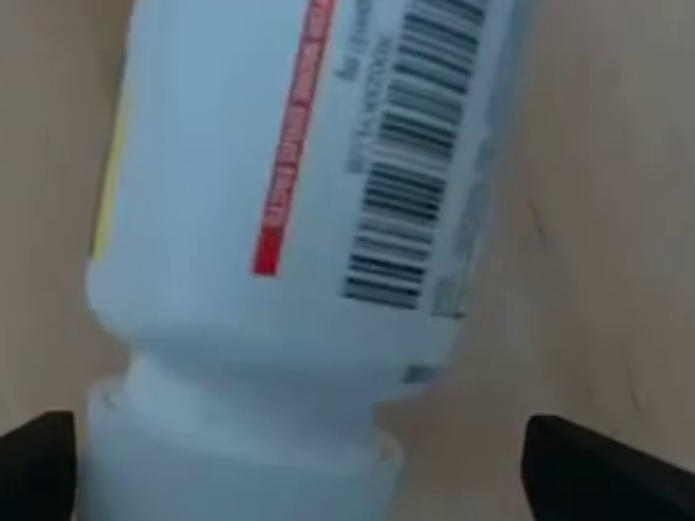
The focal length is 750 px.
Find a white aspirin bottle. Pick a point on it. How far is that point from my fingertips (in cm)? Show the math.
Where the fingertips would meet: pixel (317, 454), depth ≈ 11.0 cm
White aspirin bottle: pixel (331, 17), depth ≈ 7.6 cm
Forward = object depth − fingertip depth = 7.6 − 11.0 = -3.4 cm
Right of the fingertips ≈ -0.2 cm
Down from the fingertips ≈ -5.1 cm
Straight-line distance = √(forward² + right² + down²) = √((-3.4)² + (-0.2)² + (-5.1)²) = 6.1 cm
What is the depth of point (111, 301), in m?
0.089
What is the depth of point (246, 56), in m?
0.078
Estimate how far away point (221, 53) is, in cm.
7.9
